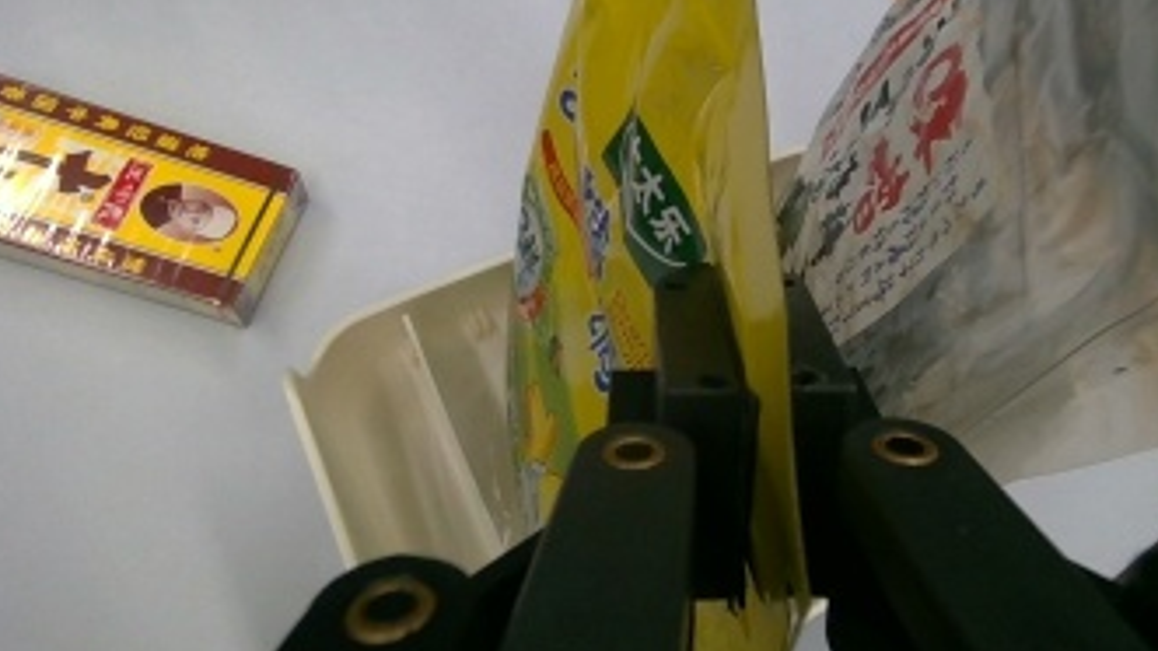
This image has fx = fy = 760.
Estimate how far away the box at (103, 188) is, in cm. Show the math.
Actual size: about 6.1 cm
Edge pixels: (76, 272), (127, 115)
Apparent size = sqrt((127 - 76)^2 + (272 - 115)^2) = 165 px
Depth = focal length * actual size / apparent size = 760 * 6.1 / 165 = 28.1 cm
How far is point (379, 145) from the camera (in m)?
0.327
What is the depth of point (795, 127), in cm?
38.5
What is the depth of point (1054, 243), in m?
0.129
